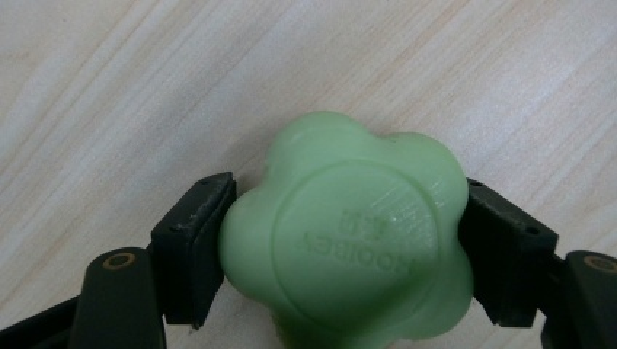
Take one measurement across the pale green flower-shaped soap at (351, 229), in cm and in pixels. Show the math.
Real size ≈ 5.5 cm
Opposite edges: (221, 232), (455, 227)
Apparent size = √((455 − 221)² + (232 − 227)²) = 234 px
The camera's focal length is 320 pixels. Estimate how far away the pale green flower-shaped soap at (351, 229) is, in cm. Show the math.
Distance from the camera = focal length × real size / apparent size = 320 × 5.5 / 234 = 7.5 cm
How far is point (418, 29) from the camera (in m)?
0.104
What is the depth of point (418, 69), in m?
0.105
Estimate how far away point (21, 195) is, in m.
0.108
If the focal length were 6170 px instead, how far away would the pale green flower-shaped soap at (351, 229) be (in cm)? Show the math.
Distance from the camera = focal length × real size / apparent size = 6170 × 5.5 / 234 = 145.0 cm
